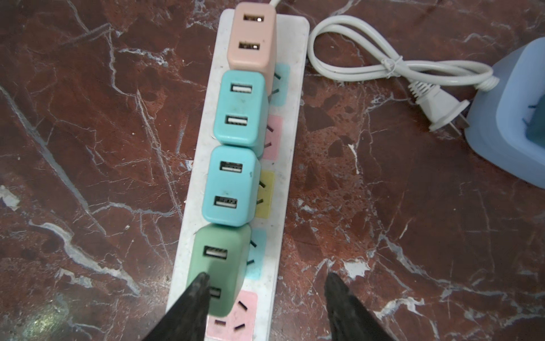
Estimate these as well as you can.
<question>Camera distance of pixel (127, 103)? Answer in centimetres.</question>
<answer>19 centimetres.</answer>
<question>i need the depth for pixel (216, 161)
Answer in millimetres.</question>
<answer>106 millimetres.</answer>
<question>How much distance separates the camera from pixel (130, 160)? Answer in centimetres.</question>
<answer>19 centimetres.</answer>
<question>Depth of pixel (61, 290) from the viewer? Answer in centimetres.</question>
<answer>18 centimetres.</answer>
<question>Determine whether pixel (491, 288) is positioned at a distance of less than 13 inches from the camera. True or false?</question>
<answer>True.</answer>
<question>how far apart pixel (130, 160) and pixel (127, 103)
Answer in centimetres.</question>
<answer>6 centimetres.</answer>
